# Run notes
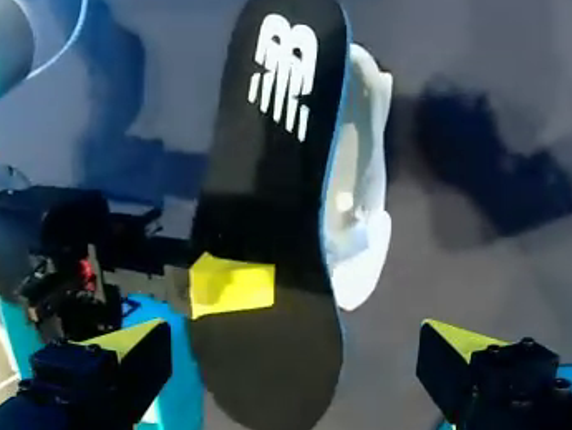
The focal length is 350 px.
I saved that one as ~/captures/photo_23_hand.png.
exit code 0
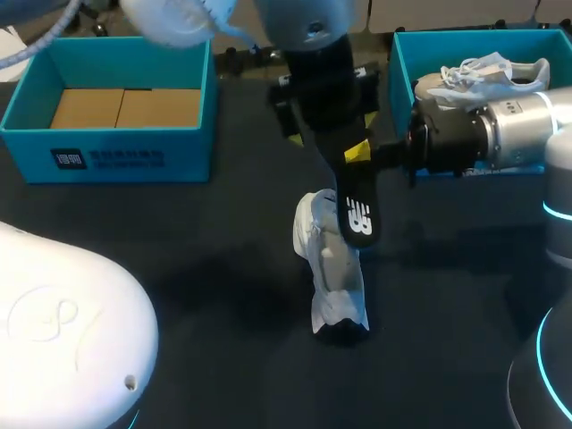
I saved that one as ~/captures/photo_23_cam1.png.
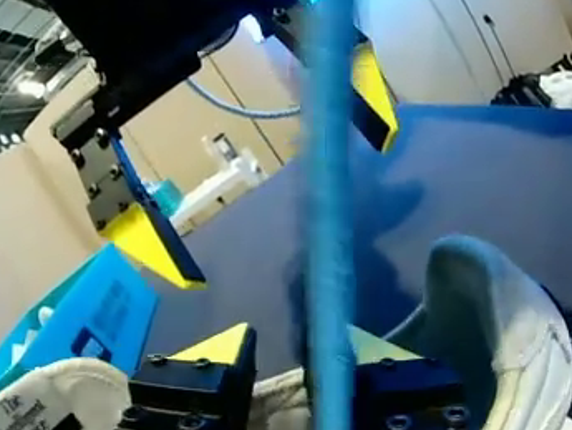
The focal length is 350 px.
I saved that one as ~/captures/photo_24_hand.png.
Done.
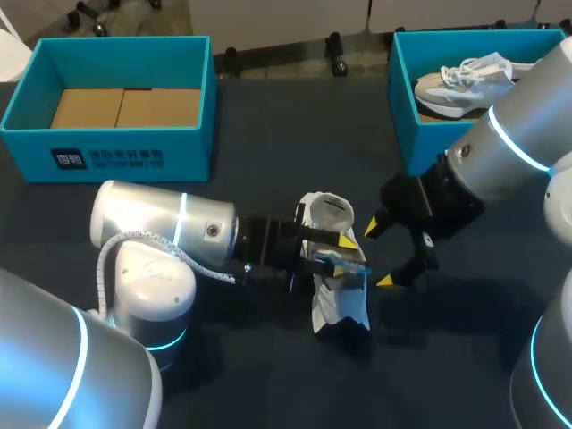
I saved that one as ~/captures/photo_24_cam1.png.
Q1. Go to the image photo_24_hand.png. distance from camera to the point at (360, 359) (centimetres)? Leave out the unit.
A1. 8.9

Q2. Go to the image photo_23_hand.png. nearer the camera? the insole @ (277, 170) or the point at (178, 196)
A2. insole @ (277, 170)

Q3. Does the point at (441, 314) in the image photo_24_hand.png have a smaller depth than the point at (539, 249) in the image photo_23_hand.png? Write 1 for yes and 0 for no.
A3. 1

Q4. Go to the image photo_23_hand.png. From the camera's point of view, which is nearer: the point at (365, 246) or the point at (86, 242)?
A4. point at (86, 242)

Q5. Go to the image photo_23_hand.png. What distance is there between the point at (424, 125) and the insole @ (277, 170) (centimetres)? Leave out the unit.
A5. 28.3

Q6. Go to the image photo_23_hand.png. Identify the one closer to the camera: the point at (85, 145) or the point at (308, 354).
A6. point at (308, 354)

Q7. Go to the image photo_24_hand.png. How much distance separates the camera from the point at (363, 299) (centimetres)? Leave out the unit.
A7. 29.7

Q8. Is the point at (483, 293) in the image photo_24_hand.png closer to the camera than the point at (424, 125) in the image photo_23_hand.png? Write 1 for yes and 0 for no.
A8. 1

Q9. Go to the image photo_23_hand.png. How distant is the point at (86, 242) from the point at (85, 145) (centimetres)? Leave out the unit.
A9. 42.1

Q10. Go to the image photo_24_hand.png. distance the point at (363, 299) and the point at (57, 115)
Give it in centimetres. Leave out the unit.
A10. 269.7

